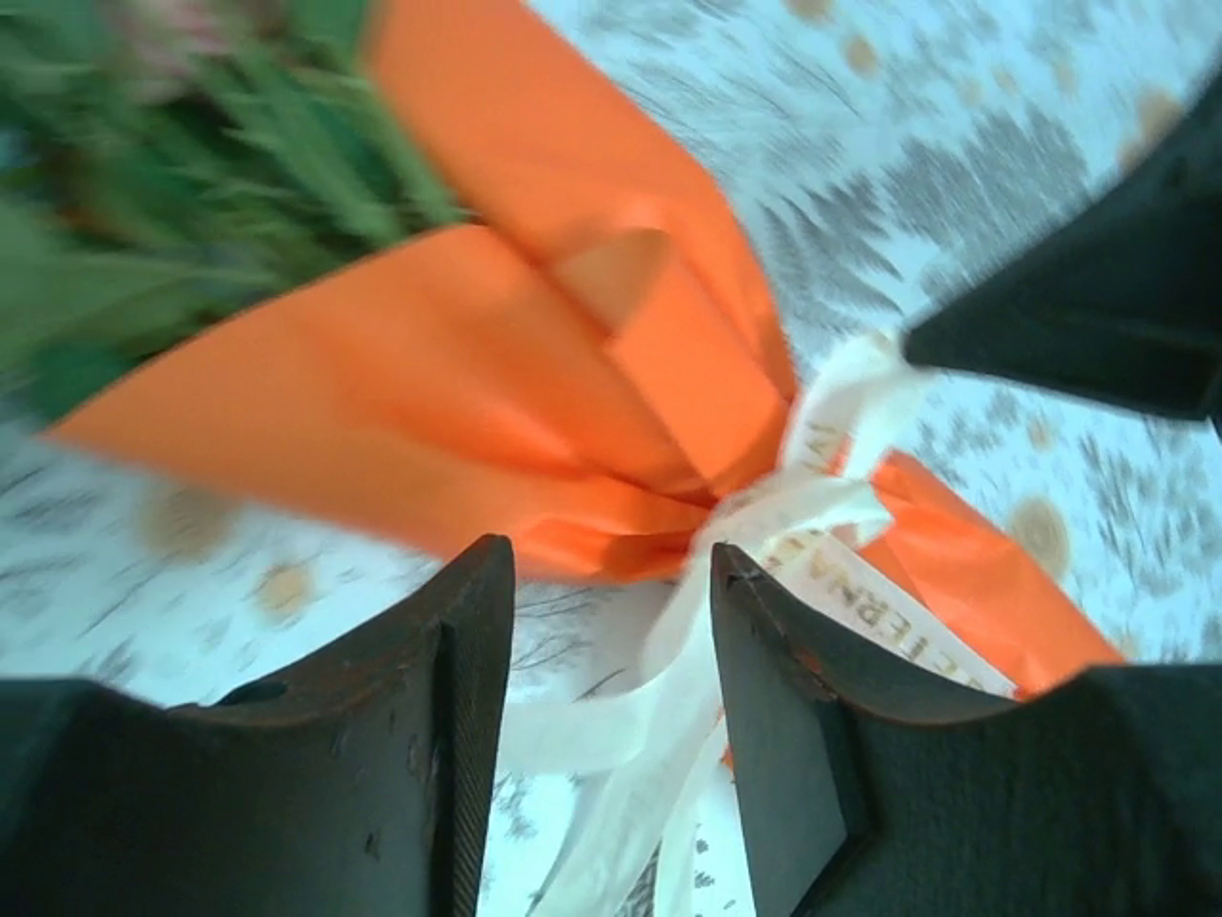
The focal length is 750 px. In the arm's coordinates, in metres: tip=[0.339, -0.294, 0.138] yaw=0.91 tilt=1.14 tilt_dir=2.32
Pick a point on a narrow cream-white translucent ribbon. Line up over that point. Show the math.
Narrow cream-white translucent ribbon: pixel (646, 744)
Where the gripper would land: (502, 593)
Gap right in the image ≈ 0.046 m
Gap up in the image ≈ -0.049 m
Image right, in the arm's axes = (cos(yaw), sin(yaw)) = (cos(0.91), sin(0.91)) = (0.614, 0.790)
Image up, in the arm's axes = (-sin(yaw), cos(yaw)) = (-0.790, 0.614)
Move = gap right × image right + gap up × image up = 0.046 × (0.614, 0.790) + (-0.049) × (-0.790, 0.614) = (0.067, 0.006) m
Goal = tip + move = (0.339, -0.294) + (0.067, 0.006) = (0.406, -0.288) m
Length of the move = √(0.067² + 0.006²) = 0.067 m
Already lined up (within 0.02 m)? 0.067 ≥ 0.02, so no
